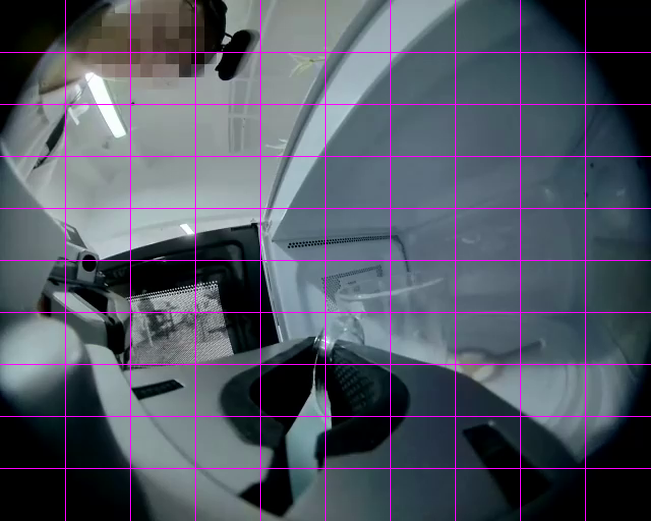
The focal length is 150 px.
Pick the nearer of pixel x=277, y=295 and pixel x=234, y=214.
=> Pixel x=277, y=295
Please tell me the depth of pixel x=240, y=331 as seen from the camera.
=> Around 6.9 inches
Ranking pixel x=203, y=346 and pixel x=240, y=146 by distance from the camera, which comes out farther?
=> Pixel x=240, y=146
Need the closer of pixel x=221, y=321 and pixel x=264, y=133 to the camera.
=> Pixel x=221, y=321
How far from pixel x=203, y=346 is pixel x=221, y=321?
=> Around 2.0 inches
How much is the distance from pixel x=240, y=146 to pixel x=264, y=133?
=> Around 17.8 inches
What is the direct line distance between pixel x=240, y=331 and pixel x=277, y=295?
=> Around 2.8 inches
